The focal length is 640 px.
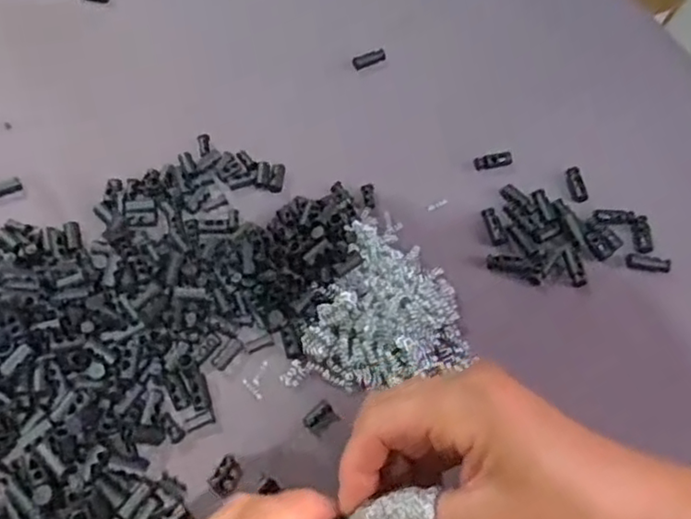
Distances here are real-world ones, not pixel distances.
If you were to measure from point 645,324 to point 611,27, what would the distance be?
0.425 m

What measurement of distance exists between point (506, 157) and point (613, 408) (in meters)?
0.177

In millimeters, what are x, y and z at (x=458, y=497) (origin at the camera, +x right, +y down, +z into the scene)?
(44, 93, 251)

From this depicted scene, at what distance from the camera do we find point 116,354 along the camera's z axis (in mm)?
348

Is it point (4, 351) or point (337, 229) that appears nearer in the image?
point (4, 351)

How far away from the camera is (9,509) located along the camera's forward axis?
31.3 centimetres

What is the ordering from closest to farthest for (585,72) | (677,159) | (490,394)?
1. (490,394)
2. (677,159)
3. (585,72)

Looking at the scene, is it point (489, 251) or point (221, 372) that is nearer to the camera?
point (221, 372)

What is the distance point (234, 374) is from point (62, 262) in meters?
0.121

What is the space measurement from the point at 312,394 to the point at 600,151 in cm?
56.3

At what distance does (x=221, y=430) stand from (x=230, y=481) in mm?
26

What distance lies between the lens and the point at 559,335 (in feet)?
1.316

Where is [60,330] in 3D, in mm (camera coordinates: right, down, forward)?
(-155, 38, 348)

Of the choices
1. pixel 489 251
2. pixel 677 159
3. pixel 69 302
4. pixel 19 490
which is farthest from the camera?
pixel 677 159

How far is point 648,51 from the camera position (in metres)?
0.652

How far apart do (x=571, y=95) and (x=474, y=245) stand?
0.465 metres

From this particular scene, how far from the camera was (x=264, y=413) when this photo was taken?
34.6cm

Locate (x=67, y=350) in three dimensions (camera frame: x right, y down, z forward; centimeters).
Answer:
(-15.0, 4.9, 34.6)

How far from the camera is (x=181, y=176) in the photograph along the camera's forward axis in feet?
1.364

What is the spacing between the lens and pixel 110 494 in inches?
12.48

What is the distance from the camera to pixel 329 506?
0.882ft

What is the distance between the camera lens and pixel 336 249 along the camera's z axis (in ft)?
1.230

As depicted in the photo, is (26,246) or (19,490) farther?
(26,246)
